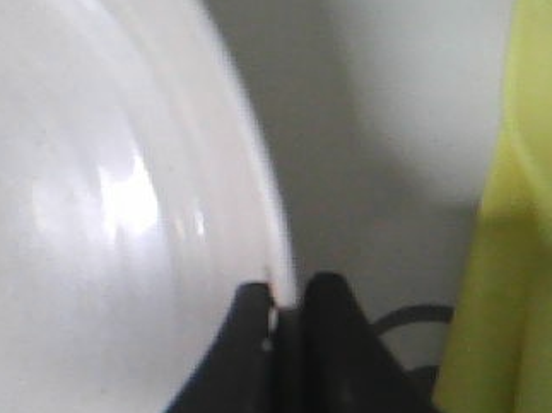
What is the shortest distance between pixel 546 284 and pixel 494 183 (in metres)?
0.017

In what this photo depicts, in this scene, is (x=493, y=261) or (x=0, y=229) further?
(x=0, y=229)

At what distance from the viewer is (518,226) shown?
0.129m

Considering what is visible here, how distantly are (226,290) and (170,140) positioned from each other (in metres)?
0.027

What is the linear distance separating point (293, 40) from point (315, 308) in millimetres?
63

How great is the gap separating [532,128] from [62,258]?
0.085m

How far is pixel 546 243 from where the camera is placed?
126mm

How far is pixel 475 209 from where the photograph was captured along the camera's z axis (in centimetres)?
13.8

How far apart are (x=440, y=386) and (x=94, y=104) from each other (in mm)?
74

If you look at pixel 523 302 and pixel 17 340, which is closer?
pixel 523 302

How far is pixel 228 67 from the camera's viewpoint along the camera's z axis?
0.139 meters

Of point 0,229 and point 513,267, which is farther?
point 0,229

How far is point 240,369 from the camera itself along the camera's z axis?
3.55 inches

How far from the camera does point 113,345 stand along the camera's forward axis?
0.501ft

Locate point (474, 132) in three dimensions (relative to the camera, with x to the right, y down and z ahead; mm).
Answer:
(33, -12, 140)

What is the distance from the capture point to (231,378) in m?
0.089

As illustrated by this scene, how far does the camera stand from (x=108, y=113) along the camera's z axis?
0.481 feet

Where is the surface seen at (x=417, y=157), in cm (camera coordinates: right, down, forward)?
(2.4, -0.8, 14.3)

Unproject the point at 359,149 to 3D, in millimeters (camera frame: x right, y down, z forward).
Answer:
(15, -10, 146)

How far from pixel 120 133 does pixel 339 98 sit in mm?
39

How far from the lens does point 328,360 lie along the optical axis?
0.092 metres
